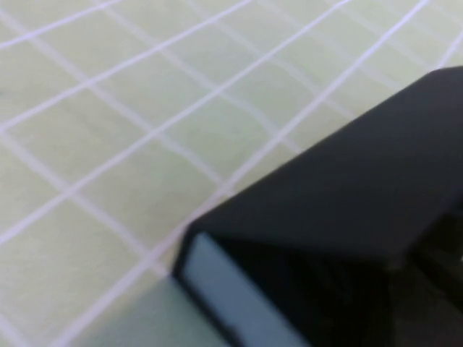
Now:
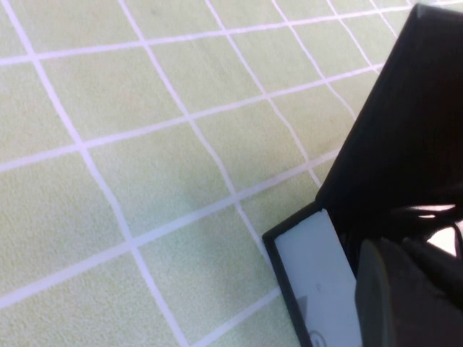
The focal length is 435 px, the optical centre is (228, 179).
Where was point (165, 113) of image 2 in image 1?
[37, 199]
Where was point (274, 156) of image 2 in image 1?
[179, 195]
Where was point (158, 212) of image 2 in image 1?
[53, 316]
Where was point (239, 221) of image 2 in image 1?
[156, 285]
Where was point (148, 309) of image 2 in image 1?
out of view
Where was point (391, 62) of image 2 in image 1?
moved
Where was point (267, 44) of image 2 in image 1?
[141, 76]
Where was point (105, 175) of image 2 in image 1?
out of view
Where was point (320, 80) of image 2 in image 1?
[212, 92]
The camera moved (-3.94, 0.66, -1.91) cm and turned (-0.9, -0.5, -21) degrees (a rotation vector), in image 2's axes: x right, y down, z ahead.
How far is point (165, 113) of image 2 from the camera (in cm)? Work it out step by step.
Same point in image 1: (37, 199)
Lens distortion: small
With the camera's turn undone = (37, 199) rotated by (0.9, 0.5, 21) degrees = (48, 123)
Parallax in x = 48 − 165 = -117 px
Pixels from centre = 48 − 228 = -180 px
Depth = (focal length × move right − pixels from centre × move ahead) ÷ parallax = (435 × (-3.94) − (-180) × (-1.91)) ÷ (-117) = (-1713.9 − 343.8) ÷ (-117) = -2057.7 ÷ (-117) = 17.6 cm
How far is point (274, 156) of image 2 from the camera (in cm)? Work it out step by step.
Same point in image 1: (179, 195)
Lens distortion: small
With the camera's turn undone = (179, 195) rotated by (0.9, 0.5, 21) degrees = (182, 170)
Parallax in x = 182 − 274 = -92 px
Pixels from centre = 182 − 228 = -46 px
Depth = (focal length × move right − pixels from centre × move ahead) ÷ parallax = (435 × (-3.94) − (-46) × (-1.91)) ÷ (-92) = (-1713.9 − 87.86) ÷ (-92) = -1801.76 ÷ (-92) = 19.6 cm
